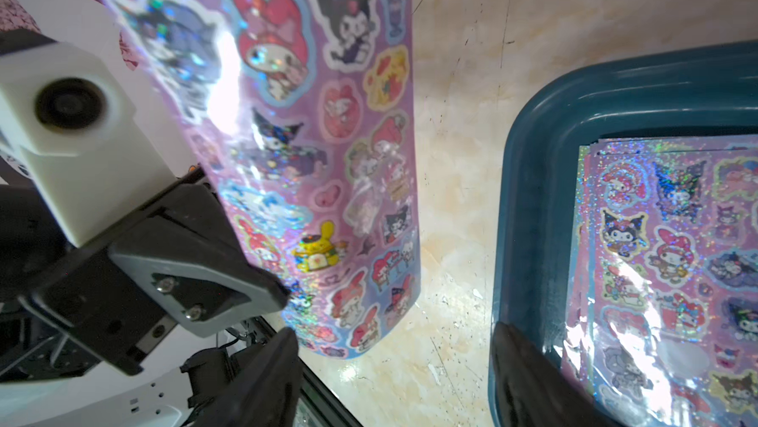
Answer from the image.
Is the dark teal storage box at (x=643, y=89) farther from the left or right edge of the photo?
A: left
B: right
A
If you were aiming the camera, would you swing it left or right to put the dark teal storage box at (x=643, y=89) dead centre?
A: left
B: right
B
